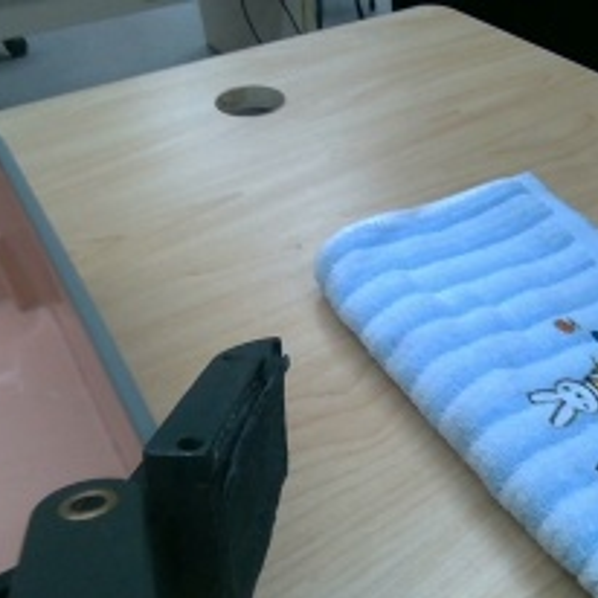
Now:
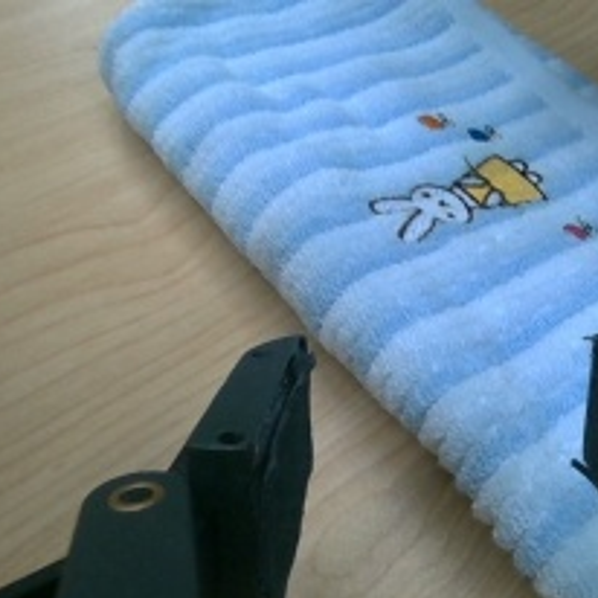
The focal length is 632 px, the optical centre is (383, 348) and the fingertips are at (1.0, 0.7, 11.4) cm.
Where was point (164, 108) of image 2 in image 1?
[371, 312]
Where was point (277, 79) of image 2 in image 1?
[447, 288]
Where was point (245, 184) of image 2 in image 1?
[438, 377]
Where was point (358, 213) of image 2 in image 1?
[521, 404]
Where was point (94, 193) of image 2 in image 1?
[312, 367]
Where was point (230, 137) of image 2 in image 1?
[425, 339]
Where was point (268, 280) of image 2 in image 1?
[454, 448]
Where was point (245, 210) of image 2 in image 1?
[440, 397]
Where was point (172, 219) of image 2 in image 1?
[372, 391]
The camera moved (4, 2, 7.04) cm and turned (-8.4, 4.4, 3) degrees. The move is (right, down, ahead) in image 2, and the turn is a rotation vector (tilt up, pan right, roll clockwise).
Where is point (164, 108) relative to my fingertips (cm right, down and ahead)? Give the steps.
Match in image 1: (371, 312)
Lens distortion: small
Without the rotation = (371, 312) rotated by (8.4, -4.4, -3) degrees = (317, 219)
Disparity in x = 317 - 164 = 153 px
Pixels from centre = 317 - 383 = -66 px
Depth = (focal length * move right - pixels from centre * move ahead) / disparity = (632 * 4 - (-66) * 7.04) / 153 = (2528 - (-464.64)) / 153 = 2992.64 / 153 = 19.6 cm
Right of the camera = (x - centre x) * depth / focal length = (164 - 383) * 19.6 / 632 = -6.8 cm
Down from the camera = (y - centre y) * depth / focal length = (108 - 348) * 19.6 / 632 = -7.4 cm
From the fingertips = (right, down, depth) - fingertips = (-6.8, -7.4, 19.6) - (1.0, 0.7, 11.4) = (-7.8, -8.1, 8.2) cm
Between the fingers? no
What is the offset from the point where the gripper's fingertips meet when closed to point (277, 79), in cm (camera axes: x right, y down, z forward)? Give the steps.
Match in image 1: (447, 288)
Lens distortion: small
Without the rotation = (447, 288) rotated by (8.4, -4.4, -3) degrees = (393, 191)
Disparity in x = 393 - 277 = 116 px
Pixels from centre = 393 - 383 = 10 px
Depth = (focal length * move right - pixels from centre * move ahead) / disparity = (632 * 4 - 10 * 7.04) / 116 = (2528 - 70.4) / 116 = 2457.6 / 116 = 21.2 cm
Right of the camera = (x - centre x) * depth / focal length = (277 - 383) * 21.2 / 632 = -3.6 cm
Down from the camera = (y - centre y) * depth / focal length = (79 - 348) * 21.2 / 632 = -9.0 cm
From the fingertips = (right, down, depth) - fingertips = (-3.6, -9.0, 21.2) - (1.0, 0.7, 11.4) = (-4.6, -9.7, 9.8) cm
Between the fingers? no
